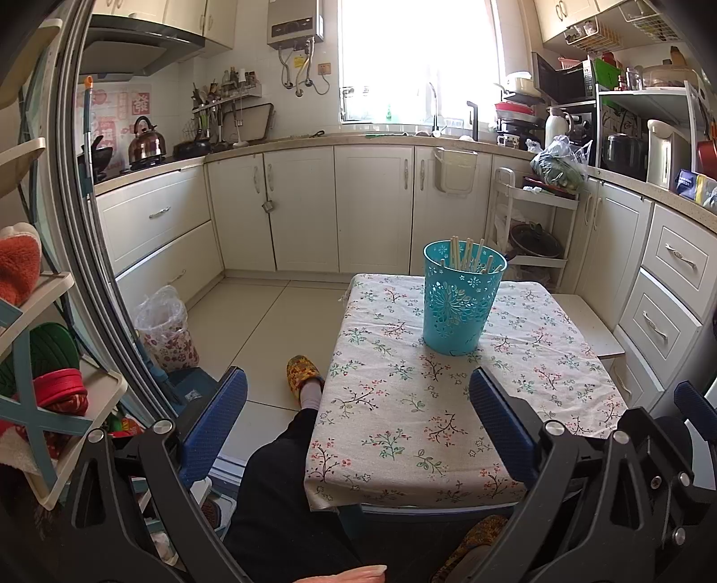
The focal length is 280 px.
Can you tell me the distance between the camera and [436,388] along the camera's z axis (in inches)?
14.44

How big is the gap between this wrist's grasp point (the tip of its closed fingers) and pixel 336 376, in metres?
0.278

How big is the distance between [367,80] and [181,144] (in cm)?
122.0

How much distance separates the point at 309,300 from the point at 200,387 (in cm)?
70.0

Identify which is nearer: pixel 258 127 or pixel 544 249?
pixel 544 249

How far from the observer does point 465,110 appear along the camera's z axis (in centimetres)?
140.5

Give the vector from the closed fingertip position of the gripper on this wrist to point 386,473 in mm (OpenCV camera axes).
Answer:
(33, 165, 124)

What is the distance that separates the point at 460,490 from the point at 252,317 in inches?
47.09

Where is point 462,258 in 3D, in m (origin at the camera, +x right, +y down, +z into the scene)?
(0.182, -0.056, 0.447)

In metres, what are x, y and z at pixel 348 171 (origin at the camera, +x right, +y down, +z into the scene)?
(-0.037, -0.553, 1.192)

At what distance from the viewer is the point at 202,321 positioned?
121.9 cm

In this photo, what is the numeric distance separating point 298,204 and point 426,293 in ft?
3.499

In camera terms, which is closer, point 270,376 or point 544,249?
point 270,376

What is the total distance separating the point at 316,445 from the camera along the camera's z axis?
0.946ft

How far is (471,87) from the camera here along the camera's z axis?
132.0 centimetres

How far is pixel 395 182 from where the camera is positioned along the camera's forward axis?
1.186 m

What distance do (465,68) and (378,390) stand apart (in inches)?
76.91

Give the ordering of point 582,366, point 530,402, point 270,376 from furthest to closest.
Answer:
1. point 270,376
2. point 582,366
3. point 530,402

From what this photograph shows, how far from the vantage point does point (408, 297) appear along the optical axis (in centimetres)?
58.6

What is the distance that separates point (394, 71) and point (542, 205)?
1.227 meters

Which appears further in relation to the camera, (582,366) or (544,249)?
(544,249)

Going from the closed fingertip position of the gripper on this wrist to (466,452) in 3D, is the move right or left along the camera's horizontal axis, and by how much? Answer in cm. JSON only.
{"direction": "right", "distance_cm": 13.1}

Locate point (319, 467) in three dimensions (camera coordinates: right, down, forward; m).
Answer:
(-0.041, 0.197, 0.261)

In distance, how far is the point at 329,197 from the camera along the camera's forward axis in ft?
4.157

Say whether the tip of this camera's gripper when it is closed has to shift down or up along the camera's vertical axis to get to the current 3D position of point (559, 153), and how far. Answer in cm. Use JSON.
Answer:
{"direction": "up", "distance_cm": 58.7}

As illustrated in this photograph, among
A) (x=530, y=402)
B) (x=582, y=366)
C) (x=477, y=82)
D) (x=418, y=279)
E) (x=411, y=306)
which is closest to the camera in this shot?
(x=530, y=402)

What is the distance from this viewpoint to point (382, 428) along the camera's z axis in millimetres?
311
